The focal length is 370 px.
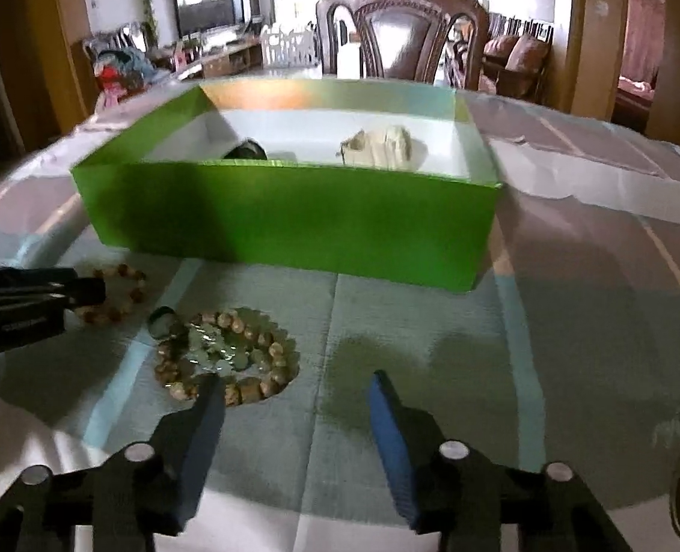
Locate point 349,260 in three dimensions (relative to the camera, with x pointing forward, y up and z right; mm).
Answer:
(219, 9, 5)

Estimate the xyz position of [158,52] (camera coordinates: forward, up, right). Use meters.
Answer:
(2.705, 2.130, -1.626)

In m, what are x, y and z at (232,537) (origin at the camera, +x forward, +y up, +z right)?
(0.116, -0.104, -0.040)

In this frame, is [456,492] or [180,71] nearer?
[456,492]

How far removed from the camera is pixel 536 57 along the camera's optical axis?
187.9 cm

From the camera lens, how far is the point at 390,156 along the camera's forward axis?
304 mm

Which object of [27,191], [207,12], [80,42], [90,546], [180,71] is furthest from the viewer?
[207,12]

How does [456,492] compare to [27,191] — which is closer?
[456,492]

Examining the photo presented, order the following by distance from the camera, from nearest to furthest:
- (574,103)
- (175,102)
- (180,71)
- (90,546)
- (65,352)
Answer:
(90,546)
(65,352)
(175,102)
(574,103)
(180,71)

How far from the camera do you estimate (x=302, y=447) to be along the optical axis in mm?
148

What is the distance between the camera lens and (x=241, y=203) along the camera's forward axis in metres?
0.202

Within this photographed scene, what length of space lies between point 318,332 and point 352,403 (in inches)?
1.82

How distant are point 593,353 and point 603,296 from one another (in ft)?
0.194

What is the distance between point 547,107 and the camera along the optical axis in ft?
6.203

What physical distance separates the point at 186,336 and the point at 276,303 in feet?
0.181

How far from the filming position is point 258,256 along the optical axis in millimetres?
230

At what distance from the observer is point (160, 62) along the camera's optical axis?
268.6 cm

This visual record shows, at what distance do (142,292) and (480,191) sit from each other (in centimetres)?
20.7

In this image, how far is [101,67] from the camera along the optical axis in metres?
2.160

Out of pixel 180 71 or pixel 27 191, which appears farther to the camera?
pixel 180 71

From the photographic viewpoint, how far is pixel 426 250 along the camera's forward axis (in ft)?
0.663

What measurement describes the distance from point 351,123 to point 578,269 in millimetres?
250

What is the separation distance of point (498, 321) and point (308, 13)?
6057 mm
